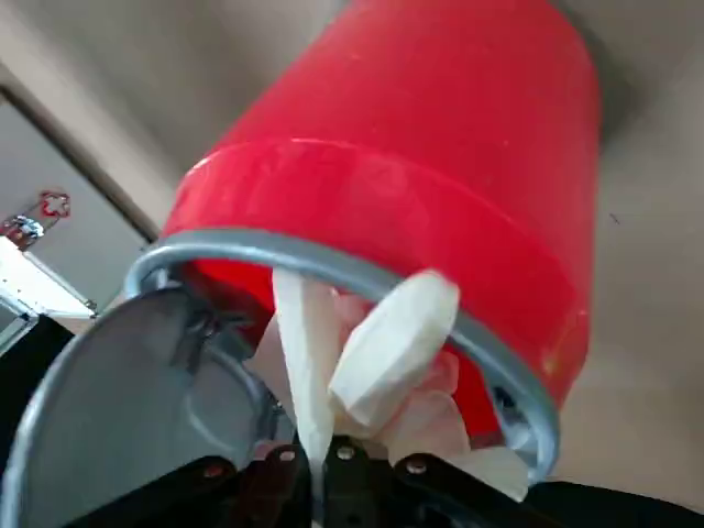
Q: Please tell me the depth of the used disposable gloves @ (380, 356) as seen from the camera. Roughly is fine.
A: Approximately 4in.
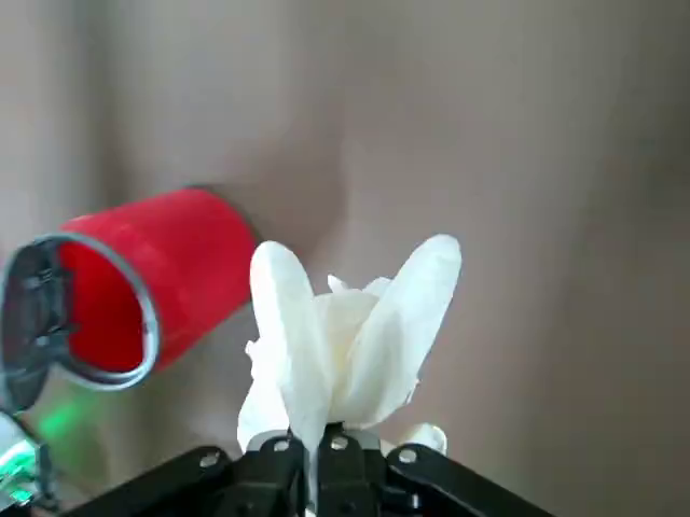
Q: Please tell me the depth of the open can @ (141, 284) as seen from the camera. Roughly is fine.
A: Approximately 15in.
